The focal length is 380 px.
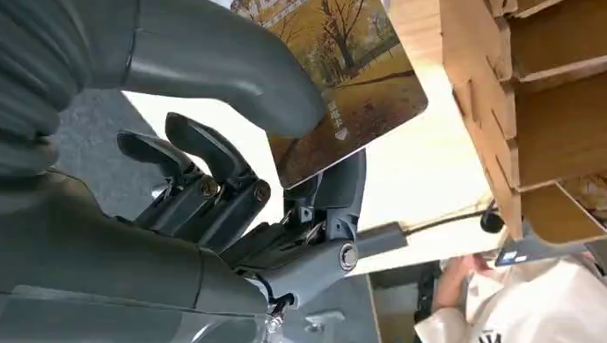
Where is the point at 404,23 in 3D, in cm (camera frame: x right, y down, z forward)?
(6.5, -9.5, 24.1)

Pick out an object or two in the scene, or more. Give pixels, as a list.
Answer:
- card (335, 62)

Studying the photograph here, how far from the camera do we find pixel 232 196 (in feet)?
0.51

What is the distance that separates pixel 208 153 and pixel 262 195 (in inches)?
1.09

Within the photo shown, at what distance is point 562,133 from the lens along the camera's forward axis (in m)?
0.18

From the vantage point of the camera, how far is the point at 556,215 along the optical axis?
0.18m

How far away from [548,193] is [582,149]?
2.9 cm

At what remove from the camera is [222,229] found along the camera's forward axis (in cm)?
14.9

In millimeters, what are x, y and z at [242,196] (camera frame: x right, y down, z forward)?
(-25, 10, 155)

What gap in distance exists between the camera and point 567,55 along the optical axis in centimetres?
14.1

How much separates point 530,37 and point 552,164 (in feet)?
0.20

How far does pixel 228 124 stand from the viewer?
31.3 cm

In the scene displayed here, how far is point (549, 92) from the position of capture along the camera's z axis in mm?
198

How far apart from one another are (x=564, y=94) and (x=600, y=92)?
1.6 cm

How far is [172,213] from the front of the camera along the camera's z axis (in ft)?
0.50
